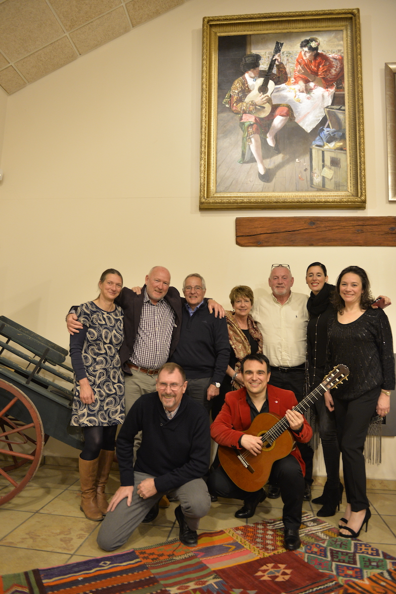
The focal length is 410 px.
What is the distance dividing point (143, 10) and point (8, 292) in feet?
9.62

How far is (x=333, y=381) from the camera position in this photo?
2.33 metres

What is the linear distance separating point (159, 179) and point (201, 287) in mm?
1373

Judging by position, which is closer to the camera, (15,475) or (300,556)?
(300,556)

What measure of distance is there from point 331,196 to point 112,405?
2504 mm

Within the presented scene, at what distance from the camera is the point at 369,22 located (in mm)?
3746

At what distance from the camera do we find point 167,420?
228 centimetres

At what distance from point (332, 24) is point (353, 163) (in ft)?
4.38

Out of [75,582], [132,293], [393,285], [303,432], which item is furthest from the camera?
[393,285]

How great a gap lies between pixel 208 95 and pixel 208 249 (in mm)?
1446

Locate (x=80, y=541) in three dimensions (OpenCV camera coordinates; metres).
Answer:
(-0.65, 1.35, 2.27)

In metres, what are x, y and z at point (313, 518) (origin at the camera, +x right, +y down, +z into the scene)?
(0.74, 1.41, 2.61)

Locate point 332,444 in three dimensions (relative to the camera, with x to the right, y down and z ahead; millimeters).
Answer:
(883, 970, 2693)

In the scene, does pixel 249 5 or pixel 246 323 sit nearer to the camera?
pixel 246 323

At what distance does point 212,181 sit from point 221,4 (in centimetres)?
178

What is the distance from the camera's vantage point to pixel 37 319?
3.77 meters

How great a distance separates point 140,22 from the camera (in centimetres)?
396

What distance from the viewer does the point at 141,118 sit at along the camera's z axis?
3.90 meters

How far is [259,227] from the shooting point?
11.9ft

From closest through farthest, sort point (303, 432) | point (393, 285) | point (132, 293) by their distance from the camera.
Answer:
point (303, 432) → point (132, 293) → point (393, 285)

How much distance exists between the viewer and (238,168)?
3717 mm

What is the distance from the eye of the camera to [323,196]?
3576mm

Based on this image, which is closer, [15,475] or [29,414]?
[29,414]
